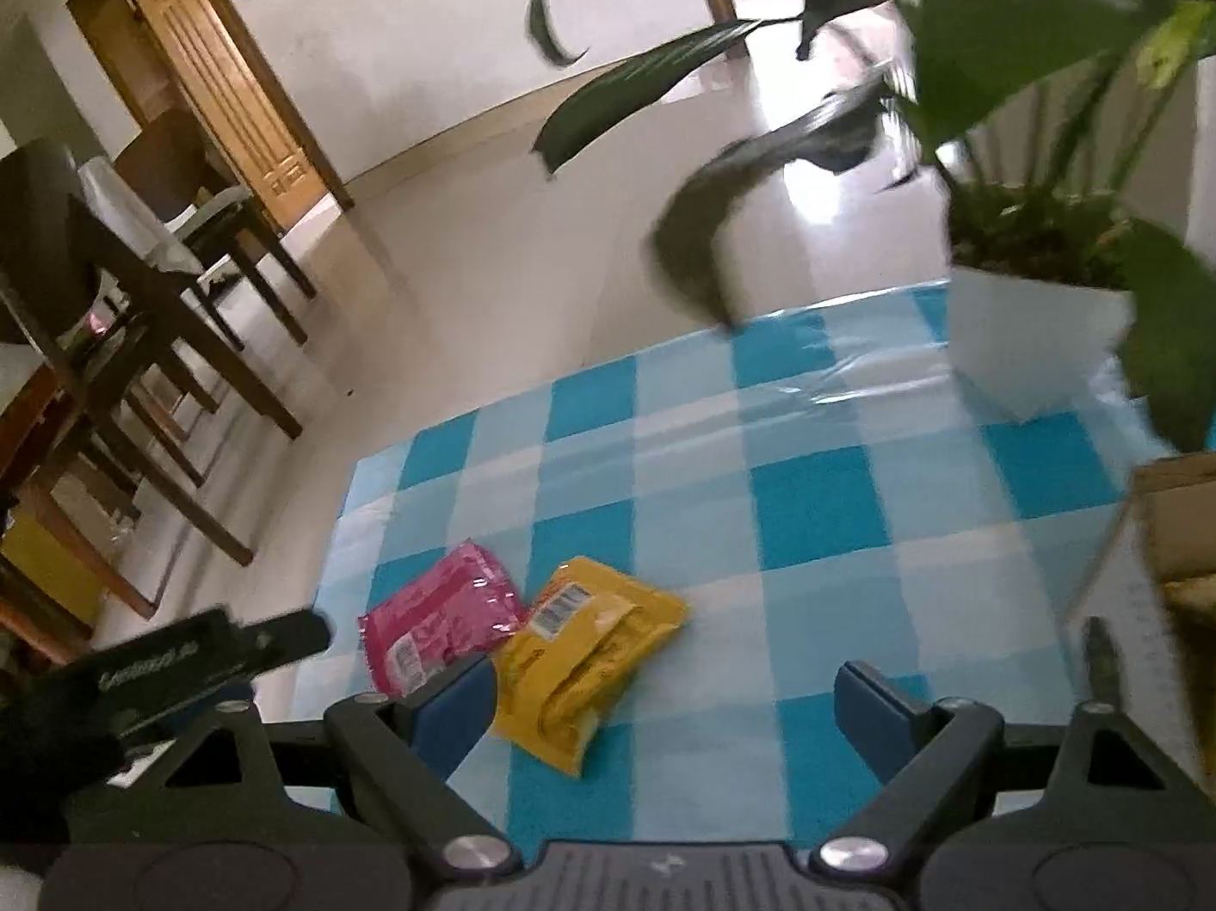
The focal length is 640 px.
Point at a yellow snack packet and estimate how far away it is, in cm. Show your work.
Position in the image: (595, 621)
Opposite edges: (516, 744), (629, 576)
Size in pixels = √((629 - 516)² + (744 - 576)²) = 202 px
True size ≈ 8.4 cm
Depth = focal length × true size / size in pixels = 640 × 8.4 / 202 = 26.6 cm
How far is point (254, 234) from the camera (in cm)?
145.4
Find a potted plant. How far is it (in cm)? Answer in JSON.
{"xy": [1058, 280], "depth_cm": 20.2}
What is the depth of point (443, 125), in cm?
210.8
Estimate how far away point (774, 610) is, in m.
0.25
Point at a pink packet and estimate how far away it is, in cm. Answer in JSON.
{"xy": [461, 606], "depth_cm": 28.5}
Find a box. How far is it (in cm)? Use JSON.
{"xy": [1197, 516], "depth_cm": 14.8}
